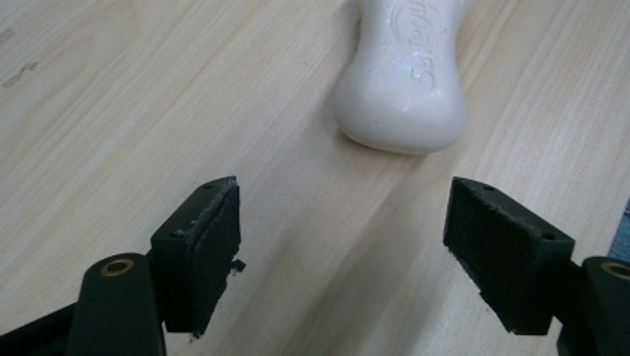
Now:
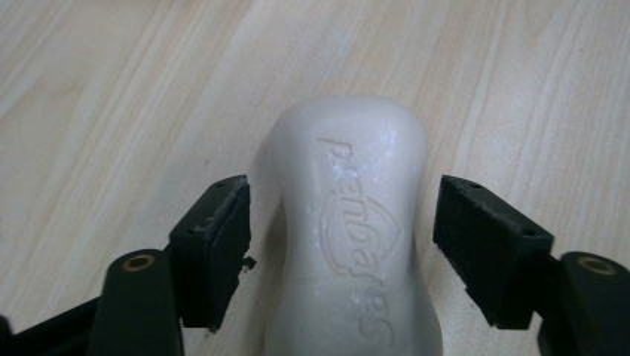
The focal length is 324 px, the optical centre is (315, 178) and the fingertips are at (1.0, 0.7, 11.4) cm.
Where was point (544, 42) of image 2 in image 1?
out of view
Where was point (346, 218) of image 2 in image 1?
[410, 12]
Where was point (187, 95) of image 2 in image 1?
out of view
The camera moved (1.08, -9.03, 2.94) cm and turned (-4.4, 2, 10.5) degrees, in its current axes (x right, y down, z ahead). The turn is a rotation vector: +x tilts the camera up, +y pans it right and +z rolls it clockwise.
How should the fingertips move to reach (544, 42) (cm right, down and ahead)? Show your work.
Match in image 1: out of view, so can't triangulate
Depth ≈ 13.5 cm
Right of the camera ≈ 9.7 cm
Down from the camera ≈ -5.8 cm
From the fingertips = (right, down, depth) − fingertips = (9.7, -5.8, 13.5) − (1.0, 0.7, 11.4) = (8.7, -6.5, 2.1) cm
Is that point where the fingertips would close? no
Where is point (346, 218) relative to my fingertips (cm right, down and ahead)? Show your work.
Match in image 1: (410, 12)
Lens distortion: small
With the camera's turn undone = (410, 12) rotated by (4.4, -2, -10.5) degrees = (367, -33)
Parallax in y = -33 − 218 = -251 px
Pixels from centre = -33 − 178 = -211 px
Depth = (focal length × move down − pixels from centre × move ahead) ÷ parallax = (324 × (-9.03) − (-211) × 2.94) ÷ (-251) = (-2925.72 − (-620.34)) ÷ (-251) = -2305.38 ÷ (-251) = 9.2 cm
Right of the camera = (x − centre x) × depth ÷ focal length = (346 − 315) × 9.2 ÷ 324 = 0.9 cm
Down from the camera = (y − centre y) × depth ÷ focal length = (218 − 178) × 9.2 ÷ 324 = 1.1 cm
From the fingertips = (right, down, depth) − fingertips = (0.9, 1.1, 9.2) − (1.0, 0.7, 11.4) = (-0.1, 0.4, -2.2) cm
Is that point where the fingertips would close? yes
